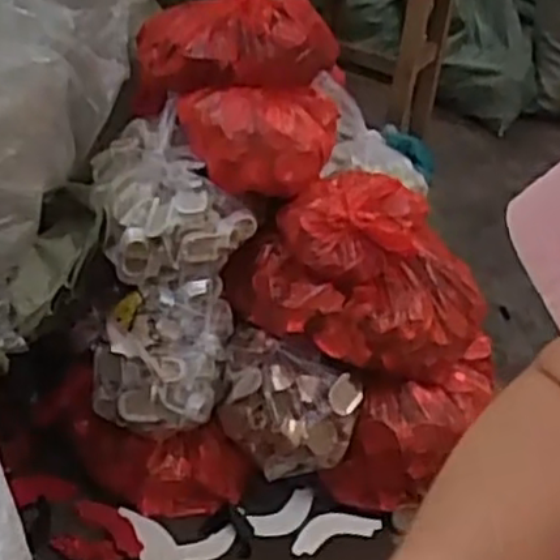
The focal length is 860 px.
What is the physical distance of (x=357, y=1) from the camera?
2744 mm

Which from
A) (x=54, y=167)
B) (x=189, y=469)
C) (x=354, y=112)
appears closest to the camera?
(x=54, y=167)

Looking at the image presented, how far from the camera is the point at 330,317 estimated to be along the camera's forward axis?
1.154m

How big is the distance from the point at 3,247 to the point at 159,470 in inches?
14.67

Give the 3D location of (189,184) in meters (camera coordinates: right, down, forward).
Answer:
(-0.120, -0.127, 1.141)

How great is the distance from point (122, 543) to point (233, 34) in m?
0.692

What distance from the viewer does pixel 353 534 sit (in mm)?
1222

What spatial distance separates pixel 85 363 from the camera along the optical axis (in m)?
1.223

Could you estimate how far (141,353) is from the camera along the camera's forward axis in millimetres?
1094

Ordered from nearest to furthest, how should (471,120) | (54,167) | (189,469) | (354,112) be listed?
(54,167) < (189,469) < (354,112) < (471,120)

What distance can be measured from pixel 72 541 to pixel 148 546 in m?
0.098

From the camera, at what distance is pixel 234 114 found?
109.6cm

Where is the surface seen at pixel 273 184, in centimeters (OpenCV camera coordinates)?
(-0.9, -12.7, 114.0)

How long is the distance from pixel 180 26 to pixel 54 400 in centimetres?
55.2

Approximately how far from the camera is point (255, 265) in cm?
119.8

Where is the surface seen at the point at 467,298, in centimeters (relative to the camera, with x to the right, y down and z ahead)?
(27.4, 2.6, 126.0)

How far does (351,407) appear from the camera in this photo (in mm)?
1161

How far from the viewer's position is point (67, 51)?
1.046m

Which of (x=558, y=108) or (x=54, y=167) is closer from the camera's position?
(x=54, y=167)

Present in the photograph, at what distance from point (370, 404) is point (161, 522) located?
1.065 feet

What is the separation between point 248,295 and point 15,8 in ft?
1.623

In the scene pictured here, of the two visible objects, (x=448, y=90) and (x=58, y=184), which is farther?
(x=448, y=90)

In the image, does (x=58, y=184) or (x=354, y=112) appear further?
(x=354, y=112)
